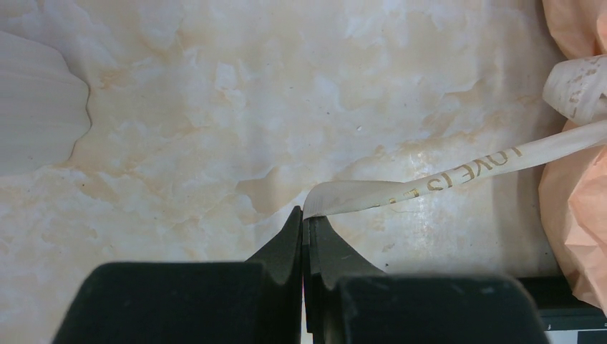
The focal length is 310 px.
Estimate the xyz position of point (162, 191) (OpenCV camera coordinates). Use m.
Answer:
(-0.097, 0.013, 0.205)

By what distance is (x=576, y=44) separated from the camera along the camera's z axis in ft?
0.60

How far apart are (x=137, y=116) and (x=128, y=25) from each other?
0.06m

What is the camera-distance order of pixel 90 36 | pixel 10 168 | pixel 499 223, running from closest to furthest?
pixel 10 168 < pixel 90 36 < pixel 499 223

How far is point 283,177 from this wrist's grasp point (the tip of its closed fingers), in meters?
0.06

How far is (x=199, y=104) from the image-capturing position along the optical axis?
0.652 ft

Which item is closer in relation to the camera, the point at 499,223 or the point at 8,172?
the point at 8,172

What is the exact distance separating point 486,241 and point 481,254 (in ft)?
0.03

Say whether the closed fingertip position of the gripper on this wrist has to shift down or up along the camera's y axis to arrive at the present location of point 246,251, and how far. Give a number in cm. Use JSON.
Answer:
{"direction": "down", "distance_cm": 3.5}

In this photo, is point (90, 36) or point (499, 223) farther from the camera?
point (499, 223)

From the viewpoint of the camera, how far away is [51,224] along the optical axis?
20.4 centimetres

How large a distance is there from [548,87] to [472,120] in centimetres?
4.4

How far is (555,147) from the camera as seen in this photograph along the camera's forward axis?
148 millimetres

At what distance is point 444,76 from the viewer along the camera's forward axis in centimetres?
20.3

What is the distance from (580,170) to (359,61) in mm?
140

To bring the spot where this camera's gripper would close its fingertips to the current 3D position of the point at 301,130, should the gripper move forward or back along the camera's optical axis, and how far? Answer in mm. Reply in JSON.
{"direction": "forward", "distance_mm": 54}

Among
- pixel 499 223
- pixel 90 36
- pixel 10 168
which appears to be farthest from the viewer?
pixel 499 223

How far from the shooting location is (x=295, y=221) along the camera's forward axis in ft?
0.40

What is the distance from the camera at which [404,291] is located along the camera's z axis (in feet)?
0.11

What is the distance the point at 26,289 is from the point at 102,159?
10.6 cm

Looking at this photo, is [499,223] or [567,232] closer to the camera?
[567,232]

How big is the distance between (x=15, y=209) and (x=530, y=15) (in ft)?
1.19

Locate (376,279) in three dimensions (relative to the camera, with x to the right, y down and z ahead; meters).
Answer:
(0.007, 0.012, 0.033)

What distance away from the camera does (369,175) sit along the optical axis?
209 mm

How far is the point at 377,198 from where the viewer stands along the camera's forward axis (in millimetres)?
143

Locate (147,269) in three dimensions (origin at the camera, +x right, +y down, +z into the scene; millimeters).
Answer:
(-18, 11, 34)

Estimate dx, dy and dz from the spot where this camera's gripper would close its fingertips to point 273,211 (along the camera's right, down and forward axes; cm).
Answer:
(-2.4, 0.7, 6.0)
